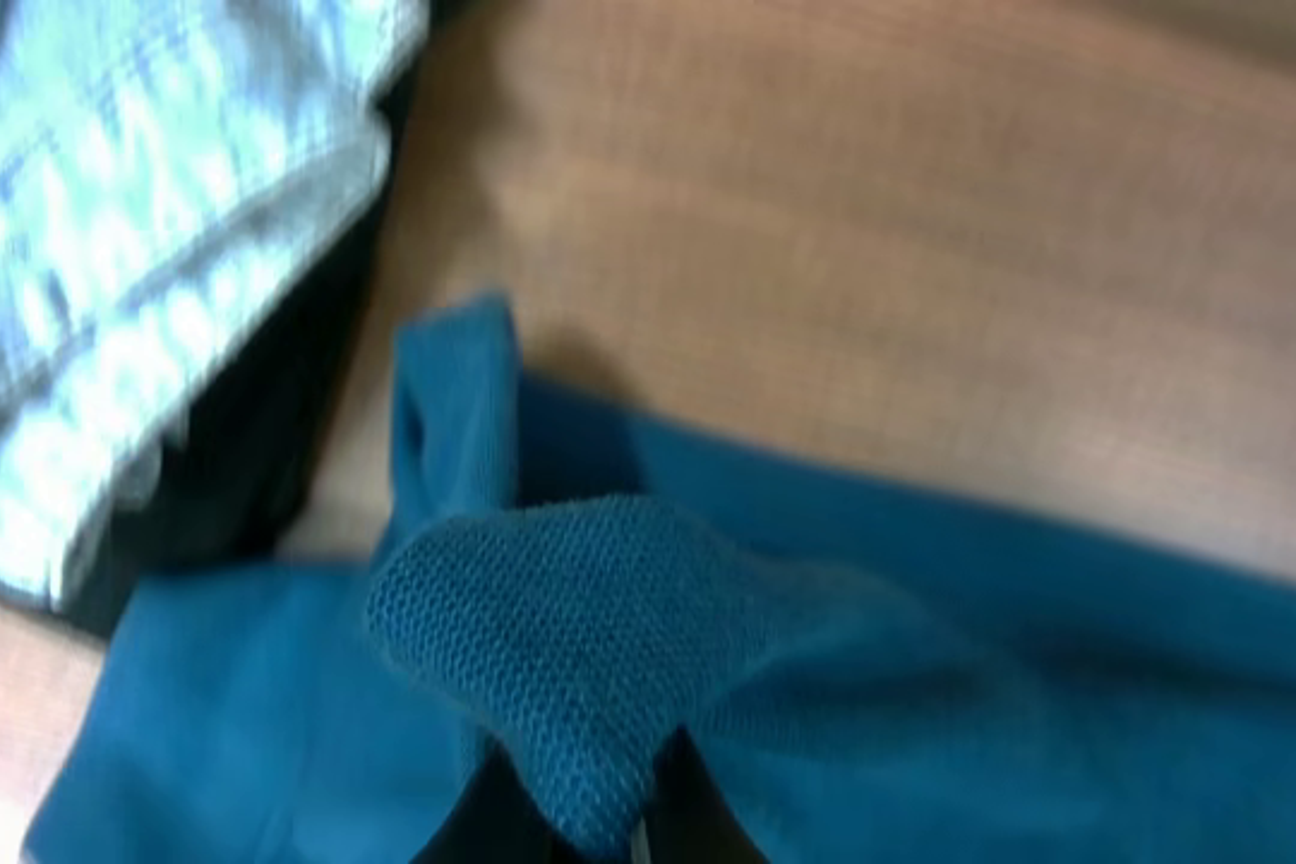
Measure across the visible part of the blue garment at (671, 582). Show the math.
True size ≈ 35.4 cm
Edge pixels: (150, 582), (1263, 582)
Apparent size = 1263 - 150 = 1113 px
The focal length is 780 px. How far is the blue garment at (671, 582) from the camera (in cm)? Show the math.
Distance from the camera = focal length × true size / apparent size = 780 × 35.4 / 1113 = 24.8 cm
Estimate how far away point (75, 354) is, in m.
0.173
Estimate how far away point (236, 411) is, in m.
0.222
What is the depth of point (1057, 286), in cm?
26.3
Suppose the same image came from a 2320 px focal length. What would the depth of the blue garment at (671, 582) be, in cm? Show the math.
Distance from the camera = focal length × true size / apparent size = 2320 × 35.4 / 1113 = 73.8 cm
